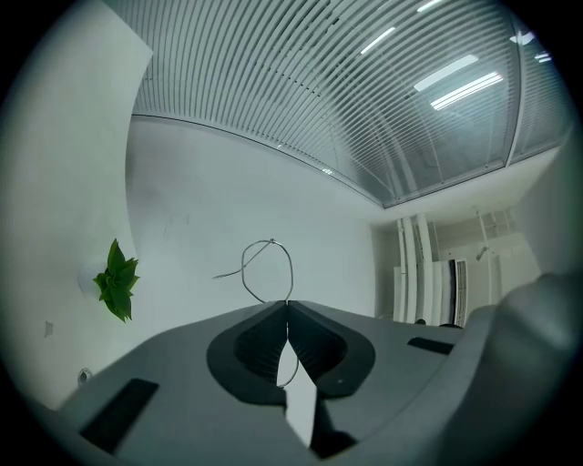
Find the real distance, not the image one, between the spot at pixel (245,284) and the spot at pixel (334,291).
Just about 65.0 cm.

What is the direct line distance between the spot at pixel (201,255) and the spot at pixel (189,122)?
I get 56.3 cm.

Less than 10 cm between the lens and the spot at pixel (189,122)? (Y/N)
N

Which is further off, the spot at pixel (377,213) or the spot at pixel (201,255)?
It would be the spot at pixel (377,213).

What is the depth value of the spot at pixel (245,284)?
The camera is 63.6 cm from the spot at pixel (245,284).

How far does the camera sit from the spot at pixel (334,291)?
Maybe 94.2 cm.

Now determine: the spot at pixel (165,247) or the spot at pixel (263,188), which is farther from the camera?
The spot at pixel (263,188) is deeper.

What distance is there between the spot at pixel (165,247) and the spot at pixel (377,213)?
151.8 cm or so.

